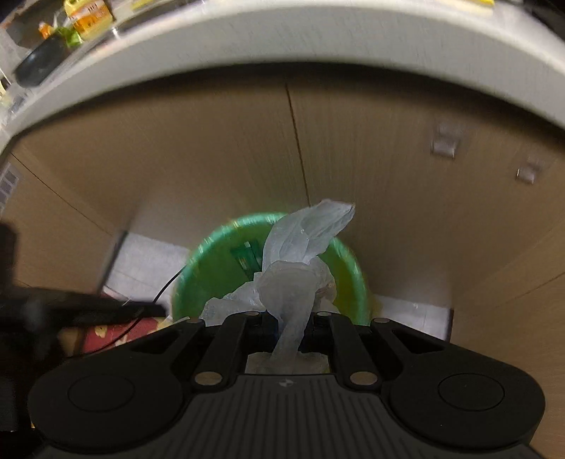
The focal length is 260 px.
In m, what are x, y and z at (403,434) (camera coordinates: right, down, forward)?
(0.022, 0.038, 0.036)

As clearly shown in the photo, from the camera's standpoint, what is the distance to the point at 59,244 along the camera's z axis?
0.75 meters

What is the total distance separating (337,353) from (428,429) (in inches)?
1.48

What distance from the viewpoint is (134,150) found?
0.41m

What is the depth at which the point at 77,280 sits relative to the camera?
0.88m

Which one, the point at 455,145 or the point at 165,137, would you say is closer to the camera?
the point at 455,145

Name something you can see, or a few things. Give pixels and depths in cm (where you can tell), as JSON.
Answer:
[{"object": "clear plastic bag", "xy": [300, 261]}, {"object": "dark bowl", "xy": [38, 63]}, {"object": "wrapper", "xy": [245, 259]}, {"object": "desk", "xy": [282, 38], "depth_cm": 16.6}, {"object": "bin", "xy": [198, 268]}, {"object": "yellow bottle", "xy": [88, 15]}]

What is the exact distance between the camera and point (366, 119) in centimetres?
23.6

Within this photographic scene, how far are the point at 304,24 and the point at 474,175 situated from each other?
23.4cm

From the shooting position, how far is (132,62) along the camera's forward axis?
207 millimetres

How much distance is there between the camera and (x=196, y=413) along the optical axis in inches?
1.67

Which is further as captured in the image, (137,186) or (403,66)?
(137,186)

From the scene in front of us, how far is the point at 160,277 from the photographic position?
960mm

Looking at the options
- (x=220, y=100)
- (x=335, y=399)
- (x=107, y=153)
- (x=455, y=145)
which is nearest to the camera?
(x=335, y=399)

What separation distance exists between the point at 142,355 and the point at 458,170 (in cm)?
31.3

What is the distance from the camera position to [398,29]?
0.429 feet

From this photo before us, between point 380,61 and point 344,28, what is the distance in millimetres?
38

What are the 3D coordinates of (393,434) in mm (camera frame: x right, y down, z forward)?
(20, 37, 37)
